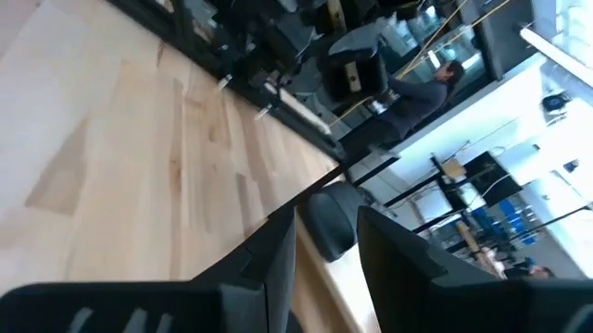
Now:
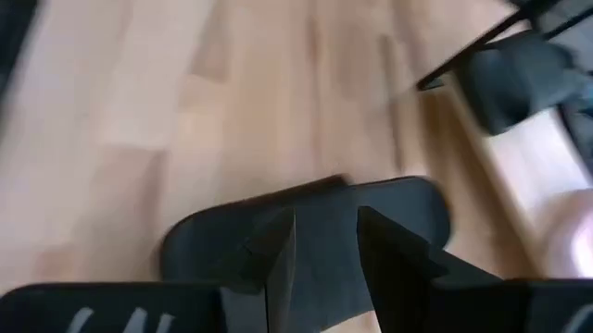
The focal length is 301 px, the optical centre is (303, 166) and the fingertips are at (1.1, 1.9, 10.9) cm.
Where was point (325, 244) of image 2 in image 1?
out of view
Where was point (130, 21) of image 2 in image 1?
out of view
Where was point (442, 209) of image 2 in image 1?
[299, 331]
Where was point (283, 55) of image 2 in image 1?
[143, 186]
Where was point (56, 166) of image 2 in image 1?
out of view
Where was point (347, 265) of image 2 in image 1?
out of view
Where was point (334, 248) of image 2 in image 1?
out of view
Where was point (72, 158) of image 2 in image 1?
out of view
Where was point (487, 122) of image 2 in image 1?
[325, 251]
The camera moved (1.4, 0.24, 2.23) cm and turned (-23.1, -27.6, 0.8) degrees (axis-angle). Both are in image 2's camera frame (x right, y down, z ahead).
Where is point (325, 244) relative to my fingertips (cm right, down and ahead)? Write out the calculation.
In image 1: out of view, so can't triangulate
Estimated depth: about 20.3 cm
Right of the camera = (x - centre x) * depth / focal length = (325 - 303) * 20.3 / 301 = 1.5 cm
Down from the camera = (y - centre y) * depth / focal length = (244 - 166) * 20.3 / 301 = 5.3 cm
Offset = (right, down, depth) - fingertips = (1.5, 5.3, 20.3) - (1.1, 1.9, 10.9) = (0.4, 3.4, 9.4) cm
Would closing now pinch that exact spot? no
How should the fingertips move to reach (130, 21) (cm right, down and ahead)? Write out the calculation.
In image 1: out of view, so can't triangulate
Estimated depth: about 23.9 cm
Right of the camera: about -13.9 cm
Down from the camera: about -11.7 cm
Offset = (right, down, depth) - fingertips = (-13.9, -11.7, 23.9) - (1.1, 1.9, 10.9) = (-15.0, -13.6, 13.0) cm
Would closing now pinch that exact spot? no
